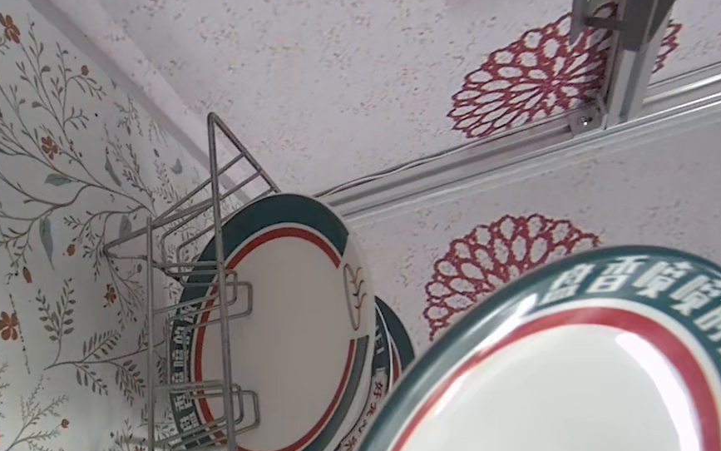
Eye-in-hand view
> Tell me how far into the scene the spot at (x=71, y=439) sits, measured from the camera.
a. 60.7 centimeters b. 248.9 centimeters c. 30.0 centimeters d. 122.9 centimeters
c
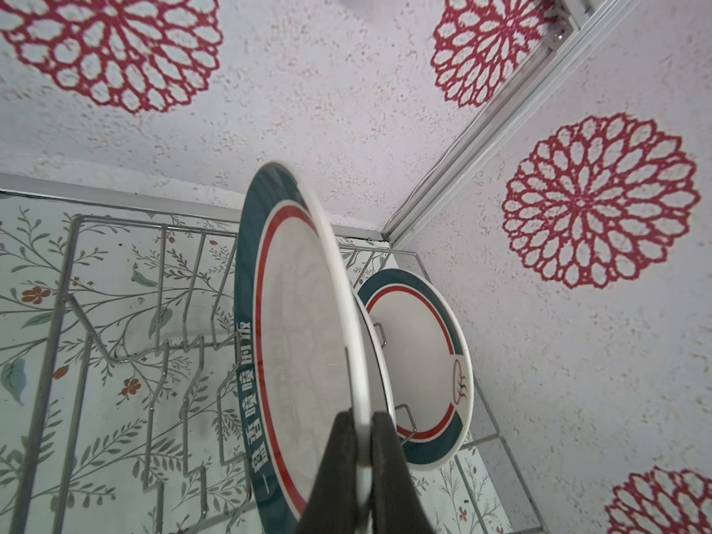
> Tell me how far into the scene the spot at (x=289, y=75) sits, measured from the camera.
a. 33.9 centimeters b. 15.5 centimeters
a
